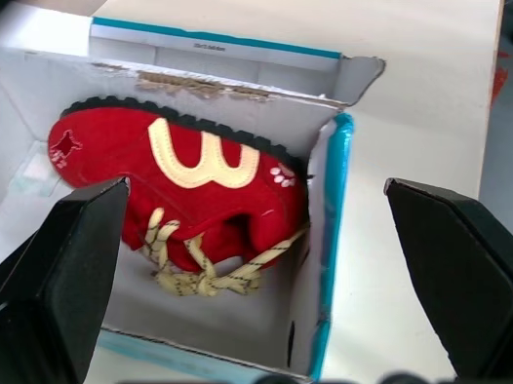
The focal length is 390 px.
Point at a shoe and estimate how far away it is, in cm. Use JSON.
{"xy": [213, 193], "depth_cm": 18.8}
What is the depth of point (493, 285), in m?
0.063
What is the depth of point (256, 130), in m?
0.206
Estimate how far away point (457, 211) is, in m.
0.075
